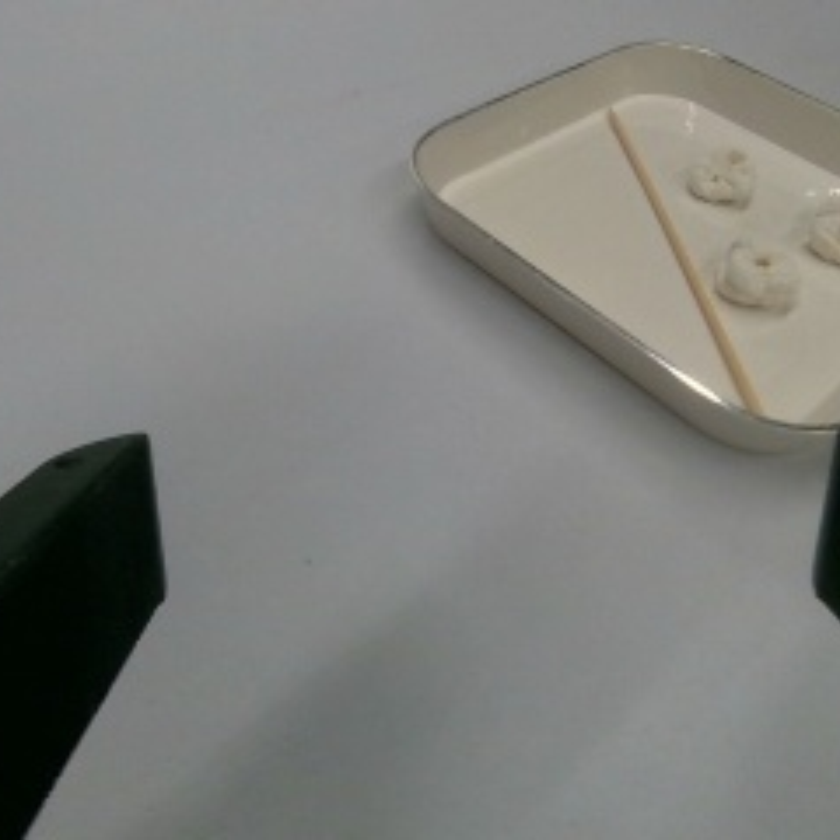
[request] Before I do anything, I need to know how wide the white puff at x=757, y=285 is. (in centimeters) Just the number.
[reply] 2.0
